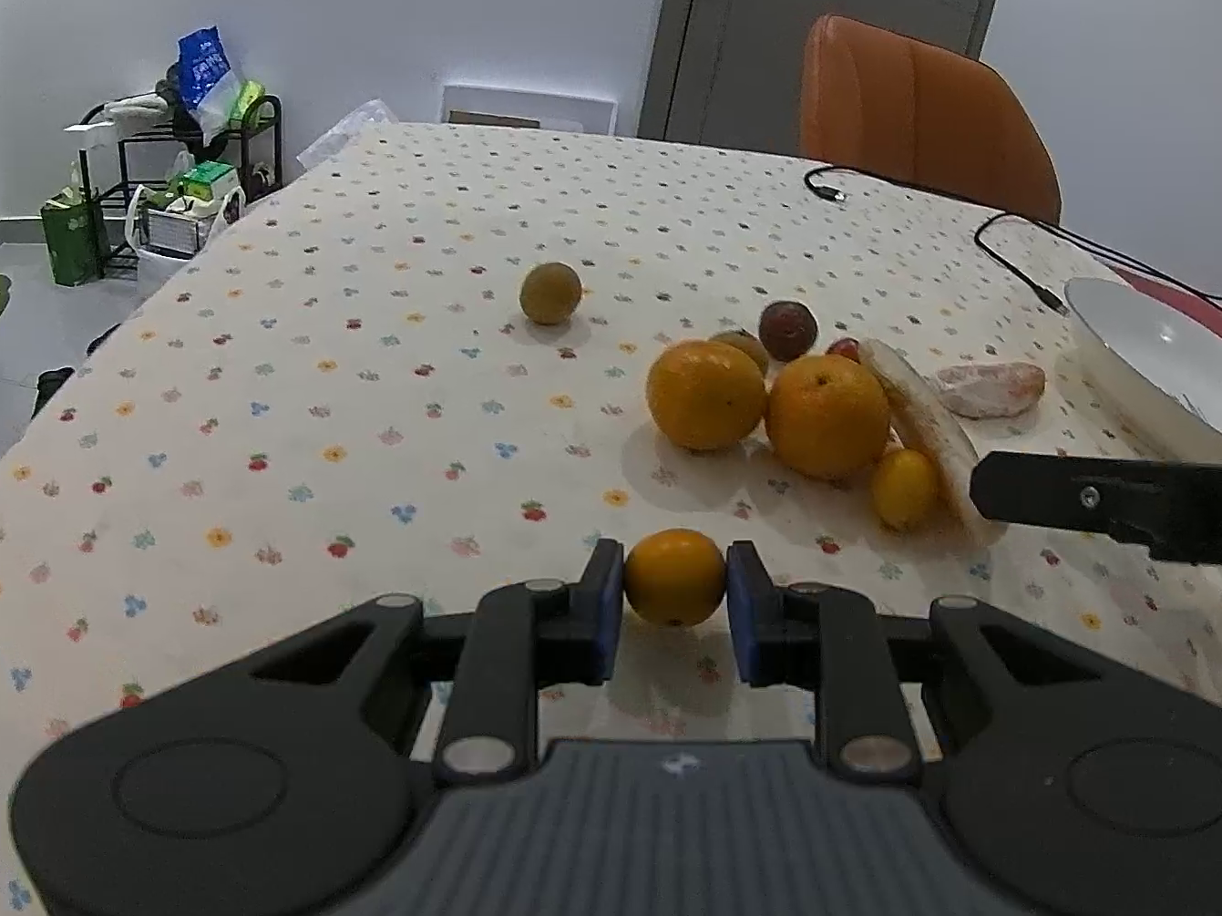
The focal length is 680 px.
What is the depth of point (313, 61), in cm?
145.5
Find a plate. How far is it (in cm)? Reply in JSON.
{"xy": [1134, 341], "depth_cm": 38.7}
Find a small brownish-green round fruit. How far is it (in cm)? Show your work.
Location: (551, 287)
Opposite edges: (550, 262), (550, 324)
Span in pixels = 324 − 262 = 62 px
True span ≈ 2.6 cm
Depth = focal length × true span ÷ span in pixels = 680 × 2.6 ÷ 62 = 28.5 cm
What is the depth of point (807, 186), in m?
0.542
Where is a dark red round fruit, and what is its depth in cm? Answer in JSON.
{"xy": [789, 328], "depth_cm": 28.5}
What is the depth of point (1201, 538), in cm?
11.0
